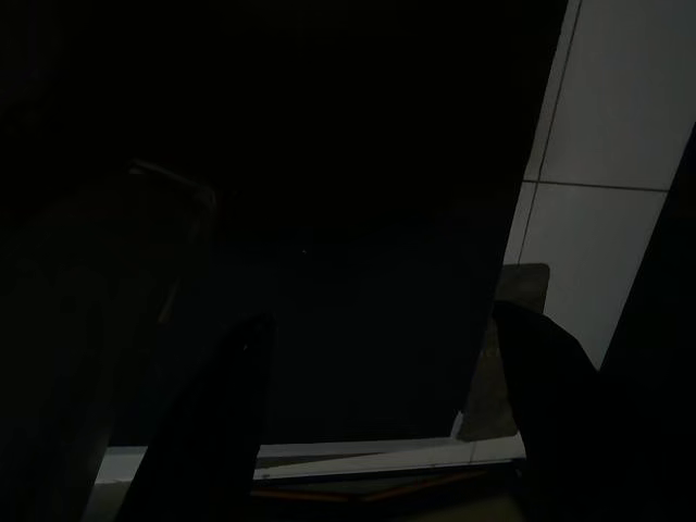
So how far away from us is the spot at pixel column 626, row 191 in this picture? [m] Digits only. 0.757
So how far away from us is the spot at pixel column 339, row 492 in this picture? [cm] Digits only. 107.3
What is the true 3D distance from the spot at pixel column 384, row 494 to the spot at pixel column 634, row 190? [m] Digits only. 0.870
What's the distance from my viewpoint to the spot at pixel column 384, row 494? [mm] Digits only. 1076
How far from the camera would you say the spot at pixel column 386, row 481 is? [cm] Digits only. 107.8
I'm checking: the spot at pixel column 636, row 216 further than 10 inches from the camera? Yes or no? yes
